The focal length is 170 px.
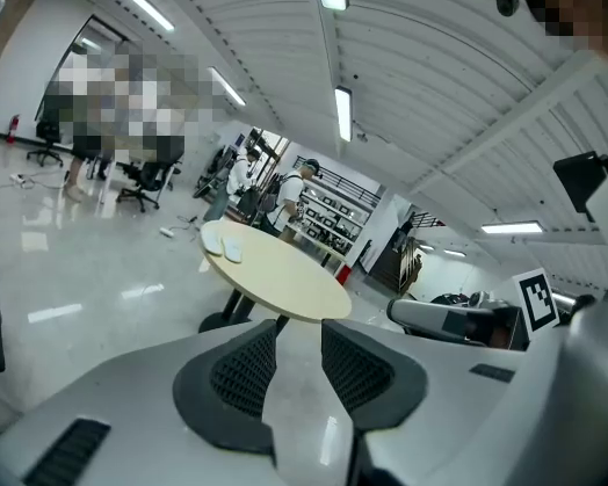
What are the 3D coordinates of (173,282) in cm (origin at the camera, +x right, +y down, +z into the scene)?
(-115.9, 36.5, 133.4)

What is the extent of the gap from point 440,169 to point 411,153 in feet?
1.687

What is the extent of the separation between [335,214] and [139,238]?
3.518 meters

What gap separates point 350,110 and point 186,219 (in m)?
3.003

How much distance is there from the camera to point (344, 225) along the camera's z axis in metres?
3.910

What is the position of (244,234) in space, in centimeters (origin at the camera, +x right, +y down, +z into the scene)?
(-40.0, -5.3, 113.6)

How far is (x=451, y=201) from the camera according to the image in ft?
10.053

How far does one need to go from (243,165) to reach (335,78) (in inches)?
70.10

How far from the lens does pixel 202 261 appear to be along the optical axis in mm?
1894

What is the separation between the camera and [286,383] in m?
1.109

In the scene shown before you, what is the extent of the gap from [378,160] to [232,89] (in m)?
3.464

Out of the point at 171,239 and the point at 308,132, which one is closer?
the point at 171,239

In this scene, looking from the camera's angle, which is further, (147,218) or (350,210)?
(350,210)

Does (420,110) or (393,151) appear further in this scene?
(393,151)

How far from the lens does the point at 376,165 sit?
3833 millimetres

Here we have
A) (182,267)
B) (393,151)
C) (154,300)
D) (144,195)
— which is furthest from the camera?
(393,151)

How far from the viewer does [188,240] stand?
82.49 inches

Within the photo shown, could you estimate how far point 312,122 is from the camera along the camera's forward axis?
344.2 centimetres

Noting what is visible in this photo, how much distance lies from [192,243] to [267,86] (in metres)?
3.247

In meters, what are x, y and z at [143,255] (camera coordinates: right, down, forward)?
(-1.546, 0.143, 1.334)

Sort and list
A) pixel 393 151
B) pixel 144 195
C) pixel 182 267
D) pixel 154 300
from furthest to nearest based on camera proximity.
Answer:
pixel 393 151 > pixel 144 195 > pixel 182 267 > pixel 154 300

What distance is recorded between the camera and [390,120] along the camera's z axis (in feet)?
6.902

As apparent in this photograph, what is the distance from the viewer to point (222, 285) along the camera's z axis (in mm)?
1723
